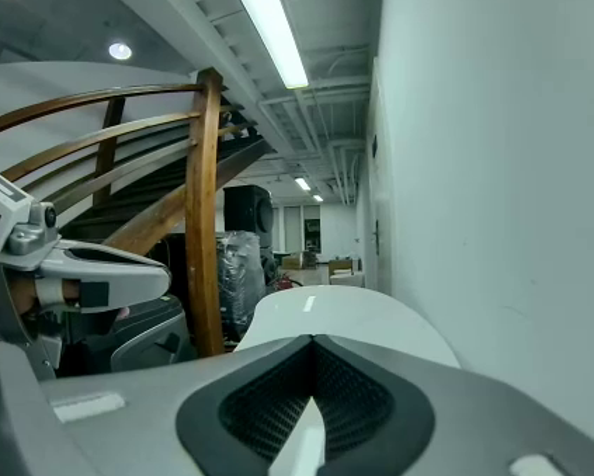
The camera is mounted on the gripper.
Q: Which of these two is further from the camera: the surface at (372, 223), the table seen at (332, 308)?
A: the surface at (372, 223)
Q: The surface at (334, 197) or the surface at (157, 208): which one is farther away from the camera?
A: the surface at (334, 197)
Q: Work out whether the surface at (475, 141) or the surface at (379, 247) is the more distant one.
A: the surface at (379, 247)
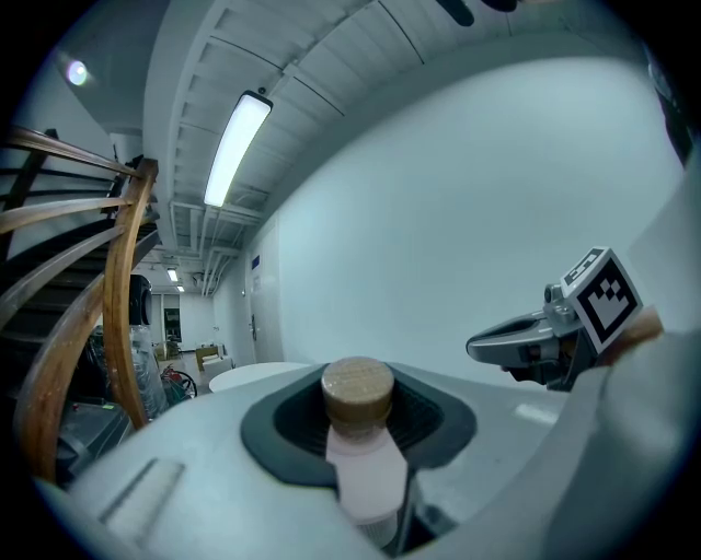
Q: Which of these two is further from the camera: the surface at (383, 190), the surface at (223, 237)?
A: the surface at (223, 237)
Q: The surface at (364, 160) or the surface at (264, 342): which one is farther away from the camera?
A: the surface at (264, 342)
Q: Work out whether the long ceiling lamp seen at (237, 147) or the surface at (265, 202) is the more distant one.
A: the surface at (265, 202)
